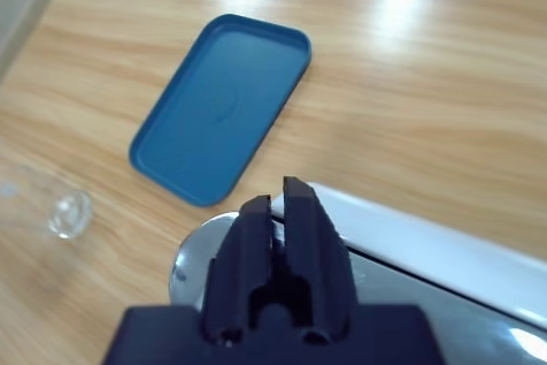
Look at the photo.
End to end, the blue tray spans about 9 inches.
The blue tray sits 16 inches from the camera.
